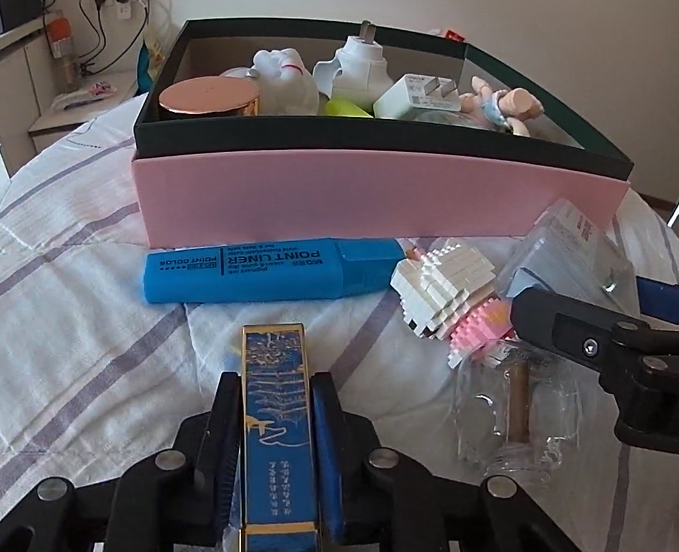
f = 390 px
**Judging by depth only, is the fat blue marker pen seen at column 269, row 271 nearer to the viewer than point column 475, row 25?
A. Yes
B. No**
A.

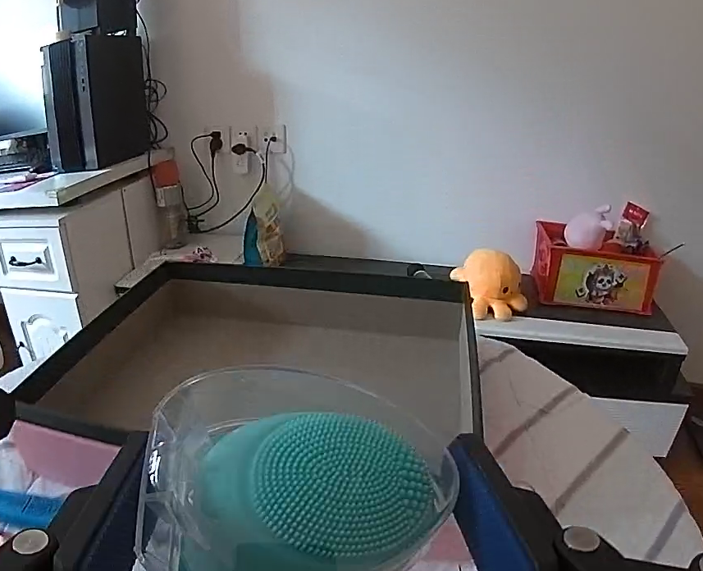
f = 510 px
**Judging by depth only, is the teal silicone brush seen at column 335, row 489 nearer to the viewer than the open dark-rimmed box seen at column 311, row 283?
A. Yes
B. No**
A.

